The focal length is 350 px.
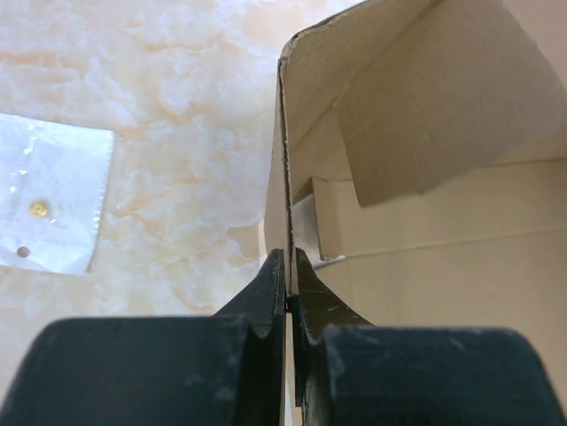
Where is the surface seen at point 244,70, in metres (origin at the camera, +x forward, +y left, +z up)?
(0.275, 0.035, 0.114)

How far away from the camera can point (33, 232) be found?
0.799 ft

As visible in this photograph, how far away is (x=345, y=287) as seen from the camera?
262 mm

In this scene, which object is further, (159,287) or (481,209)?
(481,209)

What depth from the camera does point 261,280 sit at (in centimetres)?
10.7

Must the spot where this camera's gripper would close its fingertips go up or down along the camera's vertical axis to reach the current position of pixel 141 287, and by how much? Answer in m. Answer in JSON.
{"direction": "down", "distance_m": 0.035}

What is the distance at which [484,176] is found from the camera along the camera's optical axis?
0.29 metres

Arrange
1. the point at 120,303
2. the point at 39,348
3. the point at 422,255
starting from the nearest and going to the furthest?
the point at 39,348 < the point at 120,303 < the point at 422,255

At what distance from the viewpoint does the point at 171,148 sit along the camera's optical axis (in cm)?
26.2

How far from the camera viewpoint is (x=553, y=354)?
0.899ft

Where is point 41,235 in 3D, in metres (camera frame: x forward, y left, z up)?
(0.244, 0.176, -0.016)

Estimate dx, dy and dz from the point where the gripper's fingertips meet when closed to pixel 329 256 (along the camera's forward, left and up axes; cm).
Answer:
(11.1, -3.0, -1.3)

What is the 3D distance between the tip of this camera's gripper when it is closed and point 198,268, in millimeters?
127

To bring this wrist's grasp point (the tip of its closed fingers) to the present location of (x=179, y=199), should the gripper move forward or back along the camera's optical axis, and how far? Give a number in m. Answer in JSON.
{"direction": "forward", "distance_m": 0.110}

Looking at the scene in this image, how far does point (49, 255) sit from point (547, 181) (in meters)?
0.40

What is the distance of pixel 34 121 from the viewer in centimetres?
25.3

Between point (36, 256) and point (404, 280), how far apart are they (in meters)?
0.27

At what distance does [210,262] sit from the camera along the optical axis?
0.841ft

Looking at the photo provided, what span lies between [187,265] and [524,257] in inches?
10.59

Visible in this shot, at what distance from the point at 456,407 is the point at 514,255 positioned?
305mm

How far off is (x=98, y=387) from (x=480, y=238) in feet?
0.99

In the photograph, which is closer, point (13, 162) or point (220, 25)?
point (13, 162)

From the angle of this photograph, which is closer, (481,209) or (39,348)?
(39,348)

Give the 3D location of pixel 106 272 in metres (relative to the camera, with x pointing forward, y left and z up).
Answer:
(0.248, 0.131, -0.043)

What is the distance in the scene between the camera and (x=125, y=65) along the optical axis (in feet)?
0.87

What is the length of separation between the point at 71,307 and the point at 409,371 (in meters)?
0.27

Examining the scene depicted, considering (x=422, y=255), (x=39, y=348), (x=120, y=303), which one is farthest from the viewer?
(x=422, y=255)
